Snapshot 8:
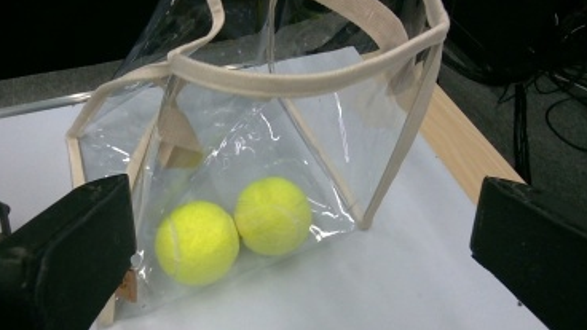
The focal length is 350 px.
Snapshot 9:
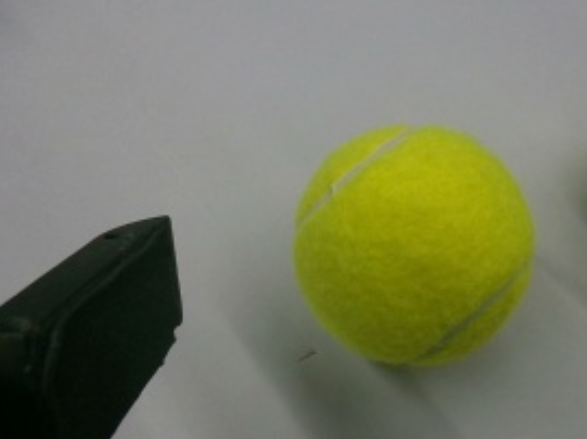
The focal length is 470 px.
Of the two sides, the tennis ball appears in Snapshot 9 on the right.
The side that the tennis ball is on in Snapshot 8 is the left.
